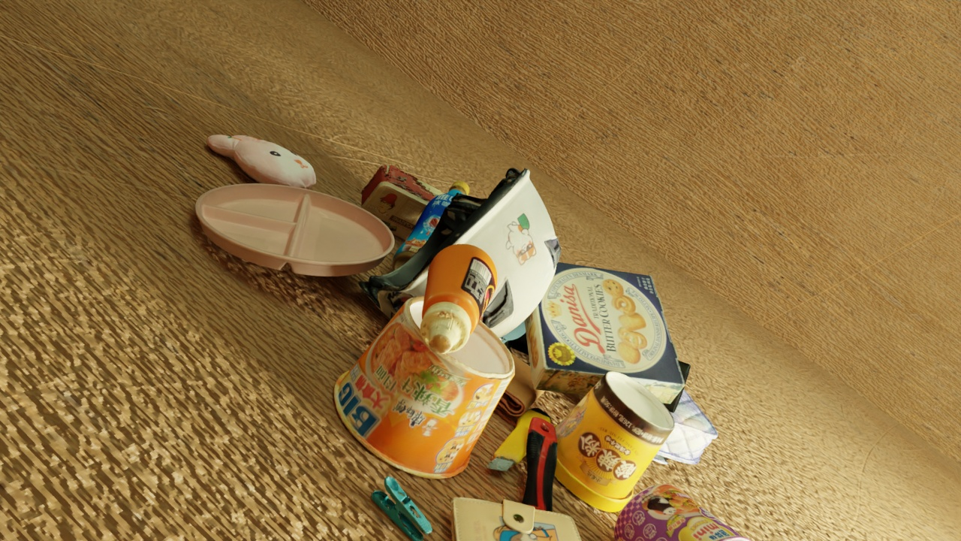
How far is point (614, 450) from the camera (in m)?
0.714
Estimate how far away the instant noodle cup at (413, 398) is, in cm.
65.2
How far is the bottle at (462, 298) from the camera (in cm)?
60.4
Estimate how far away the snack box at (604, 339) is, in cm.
87.1
